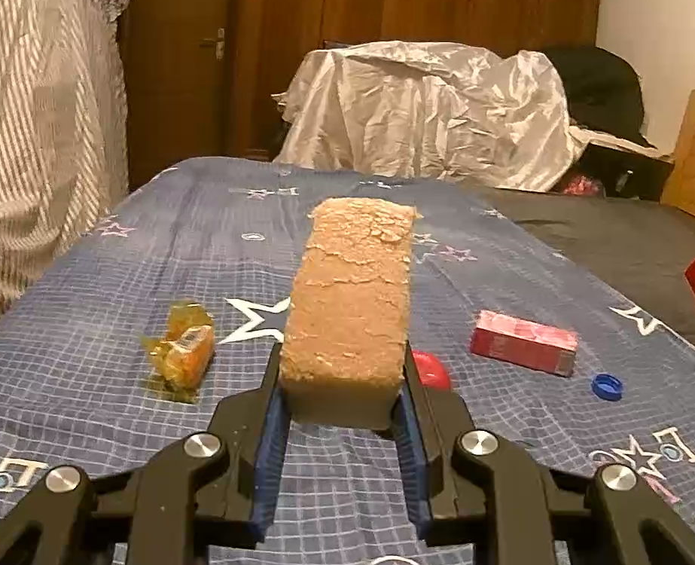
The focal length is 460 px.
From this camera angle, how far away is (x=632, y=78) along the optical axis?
171.4 cm

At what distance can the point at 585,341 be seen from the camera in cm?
58.0

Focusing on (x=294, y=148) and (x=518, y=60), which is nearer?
(x=294, y=148)

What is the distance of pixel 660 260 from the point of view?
95.1cm

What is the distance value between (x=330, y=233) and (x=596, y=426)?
43.1 cm

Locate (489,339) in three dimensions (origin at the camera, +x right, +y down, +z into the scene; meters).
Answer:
(0.166, 0.068, 0.524)

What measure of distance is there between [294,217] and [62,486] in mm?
842

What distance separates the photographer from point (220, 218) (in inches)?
32.46

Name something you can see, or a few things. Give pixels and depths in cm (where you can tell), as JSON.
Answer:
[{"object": "red ball", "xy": [430, 369]}, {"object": "blue star-print bedspread", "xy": [97, 323], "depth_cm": 44.9}, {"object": "pink box", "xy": [522, 341], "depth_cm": 51.1}, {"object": "chair", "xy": [20, 111], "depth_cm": 103.6}, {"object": "orange wrapper", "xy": [181, 351], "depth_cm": 38.1}, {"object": "blue bottle cap", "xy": [606, 388], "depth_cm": 46.4}]

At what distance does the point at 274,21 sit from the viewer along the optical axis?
72.53 inches

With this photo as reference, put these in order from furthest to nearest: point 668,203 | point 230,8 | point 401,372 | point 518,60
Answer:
1. point 230,8
2. point 518,60
3. point 668,203
4. point 401,372

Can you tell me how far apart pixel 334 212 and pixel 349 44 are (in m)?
2.113

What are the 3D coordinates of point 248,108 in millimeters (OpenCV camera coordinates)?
(-459, -798, 1991)

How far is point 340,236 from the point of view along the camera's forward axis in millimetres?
107

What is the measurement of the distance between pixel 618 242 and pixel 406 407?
1.192 m

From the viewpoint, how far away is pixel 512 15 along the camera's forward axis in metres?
1.943

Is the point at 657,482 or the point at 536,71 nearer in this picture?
the point at 657,482

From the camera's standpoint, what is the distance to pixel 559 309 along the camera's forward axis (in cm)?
66.3
